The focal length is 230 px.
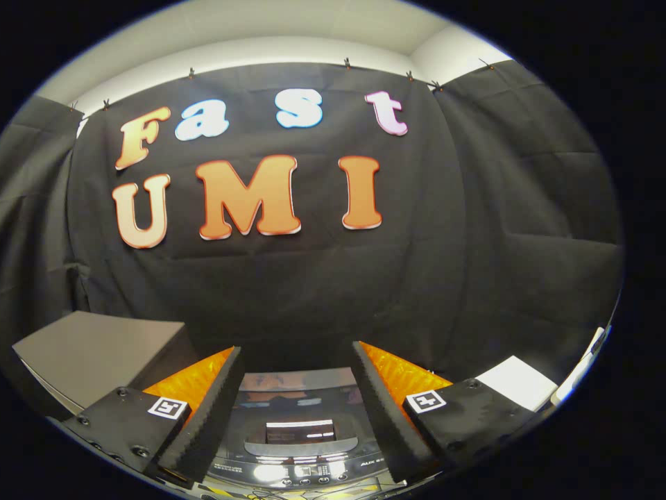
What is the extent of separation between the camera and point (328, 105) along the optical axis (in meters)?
0.824

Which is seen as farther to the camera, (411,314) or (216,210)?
(411,314)

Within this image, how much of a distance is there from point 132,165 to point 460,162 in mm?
1602

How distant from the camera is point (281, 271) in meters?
0.802

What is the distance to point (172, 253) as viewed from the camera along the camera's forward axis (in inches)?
28.00

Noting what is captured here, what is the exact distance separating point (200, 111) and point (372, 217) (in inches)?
36.87

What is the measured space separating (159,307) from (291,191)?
76.8cm

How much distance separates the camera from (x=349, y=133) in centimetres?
84.6

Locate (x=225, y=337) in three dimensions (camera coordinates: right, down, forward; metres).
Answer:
(-0.417, 0.404, 0.771)

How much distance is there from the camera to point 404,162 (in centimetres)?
91.1

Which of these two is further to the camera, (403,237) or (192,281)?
(403,237)

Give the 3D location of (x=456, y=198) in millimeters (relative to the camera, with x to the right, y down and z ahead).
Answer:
(625, -295, 995)

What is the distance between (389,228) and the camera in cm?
90.4

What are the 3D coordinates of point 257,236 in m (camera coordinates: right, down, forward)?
(-0.268, -0.057, 0.776)

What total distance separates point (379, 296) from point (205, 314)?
27.95 inches

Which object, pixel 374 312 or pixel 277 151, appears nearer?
pixel 277 151

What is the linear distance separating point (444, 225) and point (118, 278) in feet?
4.980

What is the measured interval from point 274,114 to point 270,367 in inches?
48.46

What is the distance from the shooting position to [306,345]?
848mm

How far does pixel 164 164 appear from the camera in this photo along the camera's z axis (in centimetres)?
68.4

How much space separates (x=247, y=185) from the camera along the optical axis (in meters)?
0.764
